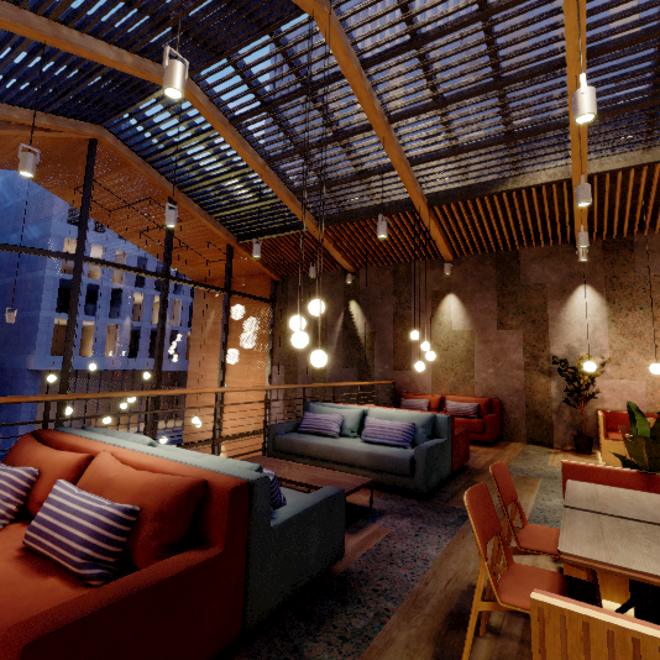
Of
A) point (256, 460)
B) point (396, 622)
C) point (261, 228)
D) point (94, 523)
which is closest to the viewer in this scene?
point (94, 523)

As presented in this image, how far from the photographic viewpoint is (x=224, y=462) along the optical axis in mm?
2683

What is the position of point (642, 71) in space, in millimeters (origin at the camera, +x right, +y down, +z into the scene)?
(4033, -3366, 5138)

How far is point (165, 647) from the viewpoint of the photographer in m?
1.70

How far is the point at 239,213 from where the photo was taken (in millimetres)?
9725

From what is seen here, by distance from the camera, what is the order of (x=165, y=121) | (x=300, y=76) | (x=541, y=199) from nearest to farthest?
(x=300, y=76) < (x=165, y=121) < (x=541, y=199)

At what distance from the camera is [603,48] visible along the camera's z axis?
4.94 meters

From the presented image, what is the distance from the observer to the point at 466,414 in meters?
8.69

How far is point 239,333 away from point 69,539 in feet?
38.0

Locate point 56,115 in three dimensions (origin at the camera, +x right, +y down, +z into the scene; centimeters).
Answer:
(-507, -397, 688)

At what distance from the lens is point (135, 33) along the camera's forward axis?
498 cm

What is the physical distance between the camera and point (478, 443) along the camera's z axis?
8.43 metres

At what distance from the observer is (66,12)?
4642 mm

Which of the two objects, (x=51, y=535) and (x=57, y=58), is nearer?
(x=51, y=535)

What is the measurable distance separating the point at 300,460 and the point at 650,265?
757 centimetres

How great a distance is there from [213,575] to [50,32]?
6.09 meters

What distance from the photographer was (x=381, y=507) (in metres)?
4.39

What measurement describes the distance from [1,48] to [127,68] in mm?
1516

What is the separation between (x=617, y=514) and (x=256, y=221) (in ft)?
30.9

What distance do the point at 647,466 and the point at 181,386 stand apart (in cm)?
4729

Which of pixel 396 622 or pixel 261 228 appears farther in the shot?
pixel 261 228

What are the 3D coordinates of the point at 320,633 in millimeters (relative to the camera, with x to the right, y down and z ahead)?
(-59, 1701, 2324)

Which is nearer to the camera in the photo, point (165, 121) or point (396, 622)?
point (396, 622)
